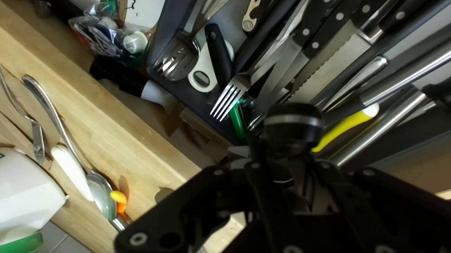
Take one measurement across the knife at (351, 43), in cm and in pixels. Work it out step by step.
Physical size ≈ 3.1 cm
Edges: (343, 34), (361, 54)
Size in pixels = sqrt((361 - 343)^2 + (54 - 34)^2) = 27 px
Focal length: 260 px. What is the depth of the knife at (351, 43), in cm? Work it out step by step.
Depth = focal length * physical size / size in pixels = 260 * 3.1 / 27 = 29.9 cm
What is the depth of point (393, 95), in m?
0.309
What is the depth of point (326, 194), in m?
0.103
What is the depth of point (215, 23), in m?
0.341
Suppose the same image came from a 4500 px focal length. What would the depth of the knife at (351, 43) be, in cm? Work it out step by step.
Depth = focal length * physical size / size in pixels = 4500 * 3.1 / 27 = 516.7 cm
